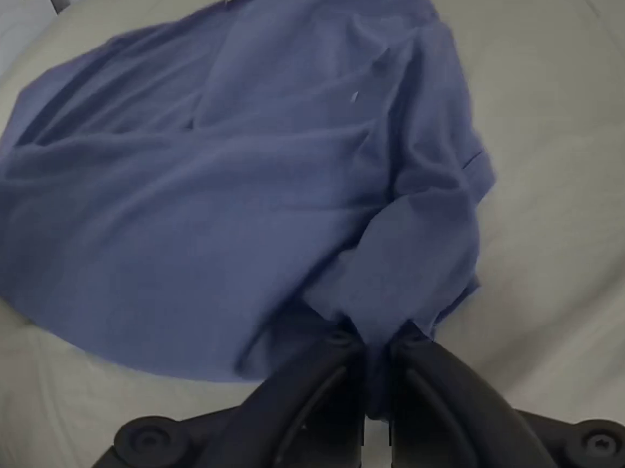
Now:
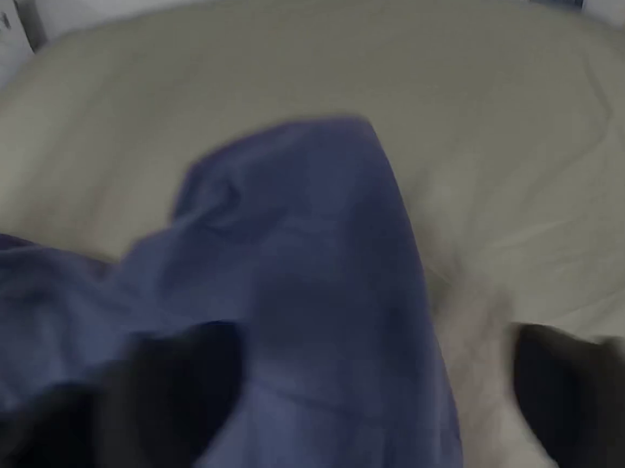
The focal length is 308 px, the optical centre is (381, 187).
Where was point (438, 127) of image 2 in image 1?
[450, 5]
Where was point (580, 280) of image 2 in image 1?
[571, 94]
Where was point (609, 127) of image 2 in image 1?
[597, 22]
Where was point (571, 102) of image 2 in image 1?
[564, 4]
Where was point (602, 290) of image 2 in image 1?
[592, 104]
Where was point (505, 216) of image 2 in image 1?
[506, 51]
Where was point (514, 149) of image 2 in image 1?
[512, 20]
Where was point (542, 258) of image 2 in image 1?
[537, 75]
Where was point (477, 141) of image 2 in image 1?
[482, 13]
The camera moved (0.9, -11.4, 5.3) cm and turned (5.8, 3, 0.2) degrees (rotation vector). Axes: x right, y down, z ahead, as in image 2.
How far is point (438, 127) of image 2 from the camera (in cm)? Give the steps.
Same point in image 1: (450, 5)
Lens distortion: too large to triangulate
Estimated depth ≈ 25.7 cm
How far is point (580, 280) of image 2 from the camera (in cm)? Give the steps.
Same point in image 1: (571, 94)
Lens distortion: too large to triangulate
Estimated depth ≈ 17.0 cm
